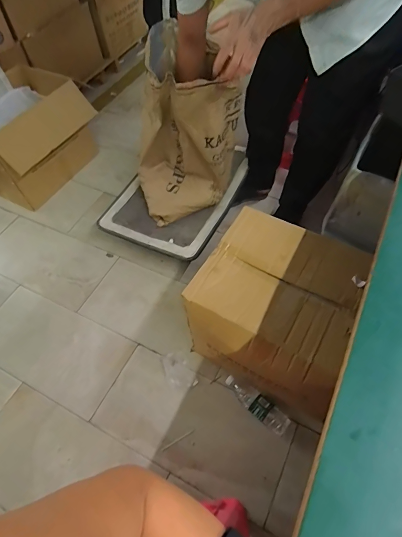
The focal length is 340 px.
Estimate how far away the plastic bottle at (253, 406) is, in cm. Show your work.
Opposite edges: (226, 378), (286, 429)
Real size: about 24.8 cm
Size in pixels = sqrt((286 - 226)^2 + (429 - 378)^2) = 79 px
Distance = focal length * real size / size in pixels = 340 * 24.8 / 79 = 106.7 cm
